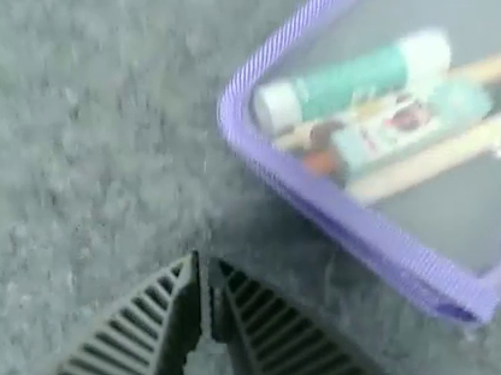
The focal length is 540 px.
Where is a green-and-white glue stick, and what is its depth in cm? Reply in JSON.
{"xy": [418, 57], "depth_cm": 23.0}
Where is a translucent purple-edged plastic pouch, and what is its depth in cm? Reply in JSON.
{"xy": [416, 30], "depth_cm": 24.7}
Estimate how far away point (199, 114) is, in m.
0.22
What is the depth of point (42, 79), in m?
0.23
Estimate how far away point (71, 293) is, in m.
0.19
